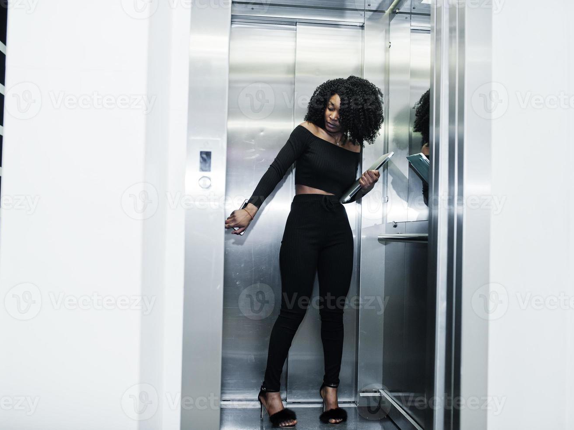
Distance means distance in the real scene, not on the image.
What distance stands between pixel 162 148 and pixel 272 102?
47.4 inches

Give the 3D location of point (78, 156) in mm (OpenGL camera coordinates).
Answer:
(-617, 172, -1200)

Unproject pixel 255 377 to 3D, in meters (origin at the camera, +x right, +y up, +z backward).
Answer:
(-0.18, -0.92, -2.30)

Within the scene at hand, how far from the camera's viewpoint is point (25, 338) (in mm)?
1170

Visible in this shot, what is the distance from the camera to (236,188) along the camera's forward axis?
7.68ft

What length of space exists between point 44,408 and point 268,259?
1351 millimetres

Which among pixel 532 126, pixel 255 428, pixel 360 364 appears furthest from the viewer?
pixel 360 364

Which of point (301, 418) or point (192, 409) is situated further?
point (301, 418)

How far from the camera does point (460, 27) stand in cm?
145

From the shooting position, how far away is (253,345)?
2.32m

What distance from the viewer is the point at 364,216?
236 cm

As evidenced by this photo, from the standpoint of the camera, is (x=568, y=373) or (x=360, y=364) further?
(x=360, y=364)

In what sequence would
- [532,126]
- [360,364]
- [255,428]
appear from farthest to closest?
[360,364], [255,428], [532,126]

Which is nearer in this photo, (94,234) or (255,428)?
(94,234)

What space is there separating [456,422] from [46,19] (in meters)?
1.85

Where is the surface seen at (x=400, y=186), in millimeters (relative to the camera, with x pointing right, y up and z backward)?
(603, 153, -2154)

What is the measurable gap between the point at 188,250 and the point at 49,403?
0.58 m

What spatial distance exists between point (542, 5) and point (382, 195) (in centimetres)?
117

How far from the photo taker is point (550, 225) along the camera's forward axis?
4.82ft

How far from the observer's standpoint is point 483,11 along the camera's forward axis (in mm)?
1425

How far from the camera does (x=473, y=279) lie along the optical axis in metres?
1.42

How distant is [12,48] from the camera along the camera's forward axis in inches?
46.3

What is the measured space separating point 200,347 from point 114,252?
41 centimetres
